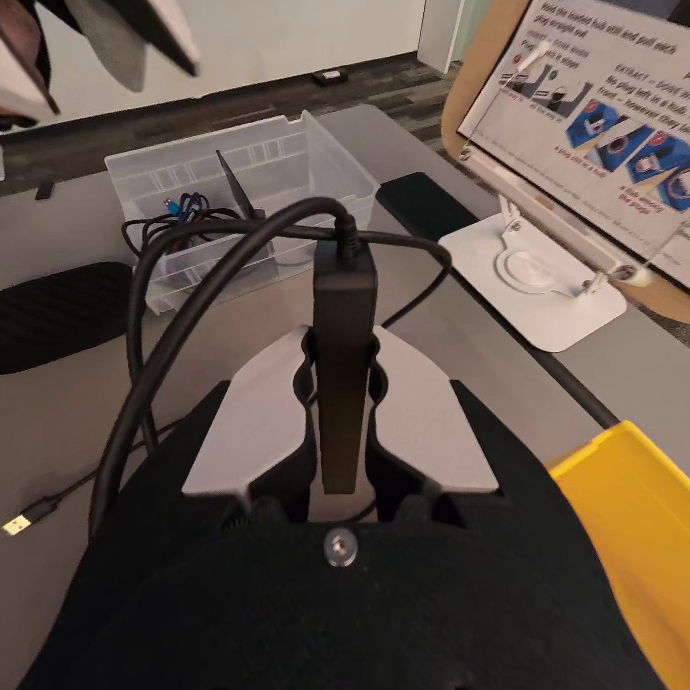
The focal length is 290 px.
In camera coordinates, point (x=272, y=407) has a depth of 8 cm.
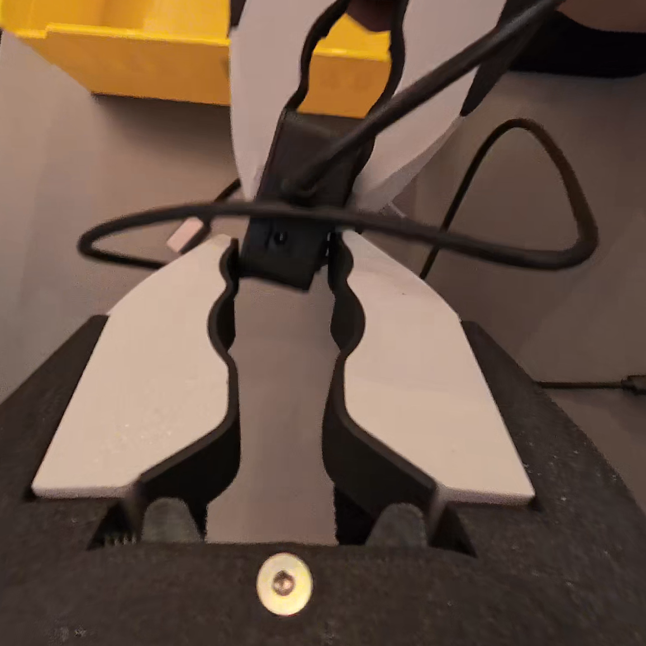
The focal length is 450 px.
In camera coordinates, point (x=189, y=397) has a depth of 8 cm.
